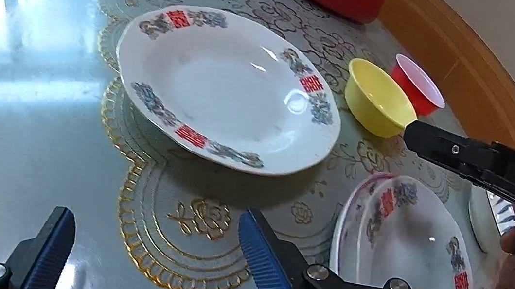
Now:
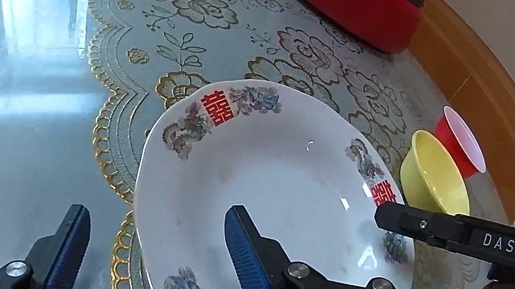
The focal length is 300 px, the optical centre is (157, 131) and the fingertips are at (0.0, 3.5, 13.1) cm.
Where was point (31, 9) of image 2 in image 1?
[44, 1]
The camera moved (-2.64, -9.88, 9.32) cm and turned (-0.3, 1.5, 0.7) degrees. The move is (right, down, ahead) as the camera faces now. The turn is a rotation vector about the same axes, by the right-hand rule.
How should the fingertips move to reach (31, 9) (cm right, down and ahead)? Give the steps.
In image 1: (44, 1)
Lens distortion: too large to triangulate
Depth by eye ≈ 28.0 cm
Right of the camera ≈ -13.5 cm
Down from the camera ≈ -13.1 cm
From the fingertips = (right, down, depth) − fingertips = (-13.5, -13.1, 28.0) − (0.0, 3.5, 13.1) = (-13.5, -16.6, 14.9) cm
Between the fingers? no
